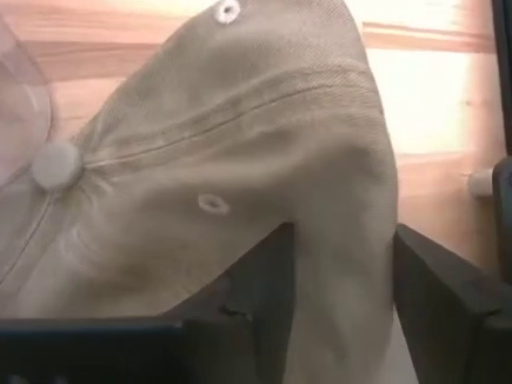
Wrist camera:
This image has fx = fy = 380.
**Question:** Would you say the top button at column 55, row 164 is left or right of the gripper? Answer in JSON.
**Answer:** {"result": "left"}

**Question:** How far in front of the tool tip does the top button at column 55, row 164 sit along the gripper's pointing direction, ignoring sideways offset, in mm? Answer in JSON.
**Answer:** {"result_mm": 18}

